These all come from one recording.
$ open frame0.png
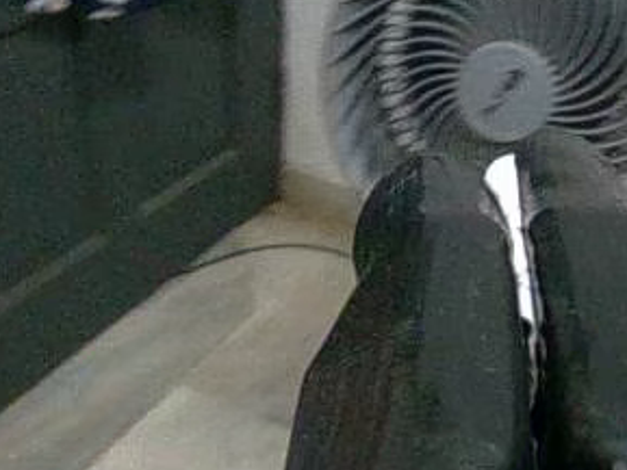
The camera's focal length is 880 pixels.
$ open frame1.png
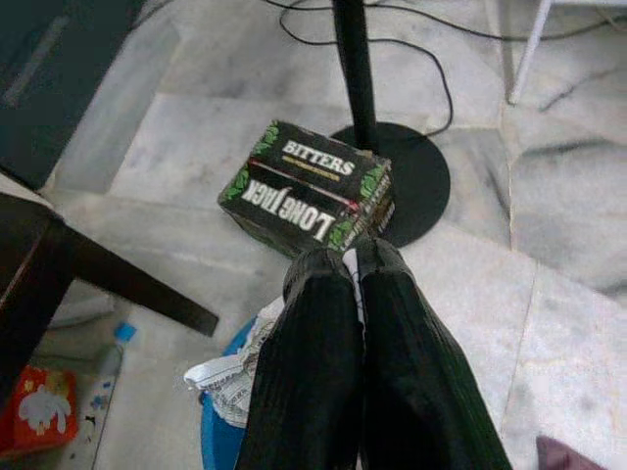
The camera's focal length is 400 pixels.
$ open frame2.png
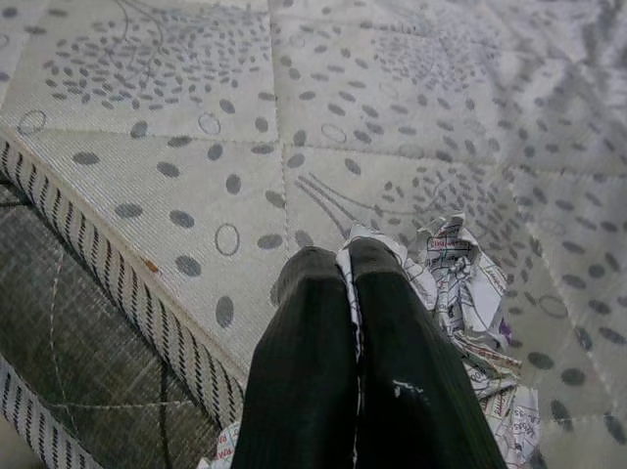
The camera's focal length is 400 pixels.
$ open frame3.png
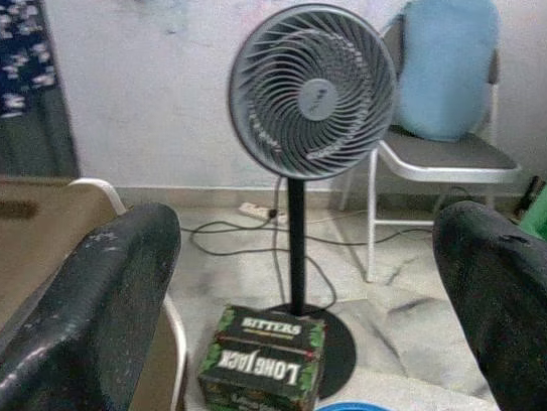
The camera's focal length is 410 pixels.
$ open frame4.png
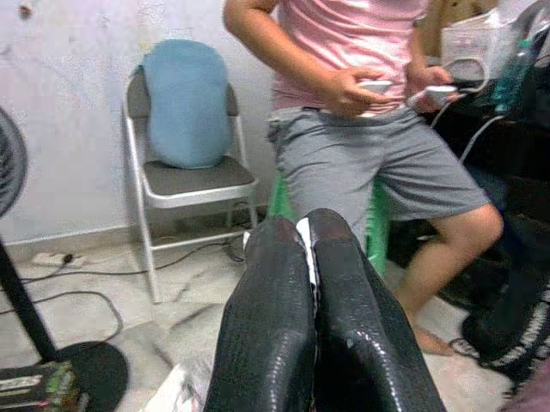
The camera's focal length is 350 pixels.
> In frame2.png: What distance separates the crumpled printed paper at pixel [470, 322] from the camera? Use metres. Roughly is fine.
Roughly 0.11 m.
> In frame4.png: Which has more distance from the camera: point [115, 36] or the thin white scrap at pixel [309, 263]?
Point [115, 36].
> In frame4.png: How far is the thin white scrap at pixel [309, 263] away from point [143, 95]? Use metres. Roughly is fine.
Roughly 1.27 m.
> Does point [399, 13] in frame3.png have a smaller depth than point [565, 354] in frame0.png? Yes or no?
No.
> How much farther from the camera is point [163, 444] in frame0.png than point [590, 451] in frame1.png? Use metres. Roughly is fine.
0.58 m.
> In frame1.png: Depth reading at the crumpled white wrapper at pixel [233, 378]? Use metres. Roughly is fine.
Roughly 0.09 m.
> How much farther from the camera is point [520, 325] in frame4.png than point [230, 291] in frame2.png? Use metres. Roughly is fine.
0.84 m.
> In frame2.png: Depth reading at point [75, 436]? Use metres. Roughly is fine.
Roughly 0.11 m.
